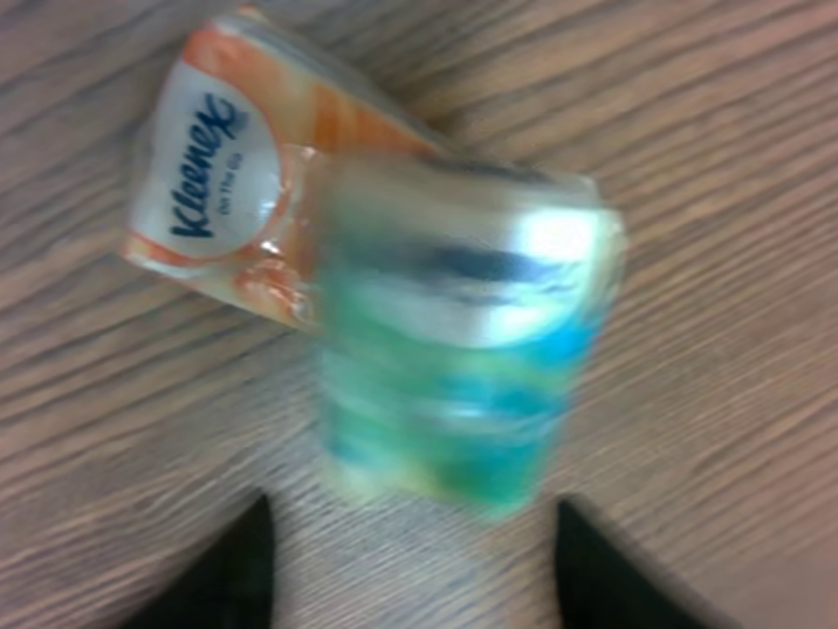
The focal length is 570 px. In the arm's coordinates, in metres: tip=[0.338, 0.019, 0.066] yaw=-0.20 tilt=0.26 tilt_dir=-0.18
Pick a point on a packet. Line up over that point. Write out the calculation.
Packet: pixel (266, 105)
Spot straight below the gripper: (366, 334)
Gap right in the image ≈ -0.020 m
Gap up in the image ≈ 0.062 m
Image right, in the arm's axes = (cos(yaw), sin(yaw)) = (cos(-0.20), sin(-0.20)) = (0.980, -0.199)
Image up, in the arm's axes = (-sin(yaw), cos(yaw)) = (0.199, 0.980)
Move = gap right * image right + gap up * image up = -0.020 * (0.980, -0.199) + 0.062 * (0.199, 0.980) = (-0.007, 0.065) m
New position = tip + move = (0.338, 0.019) + (-0.007, 0.065) = (0.331, 0.084) m
Distance to move = sqrt((-0.007)^2 + 0.065^2) = 0.065 m
Already lined up (within 0.02 m)? 0.065 >= 0.02, so no
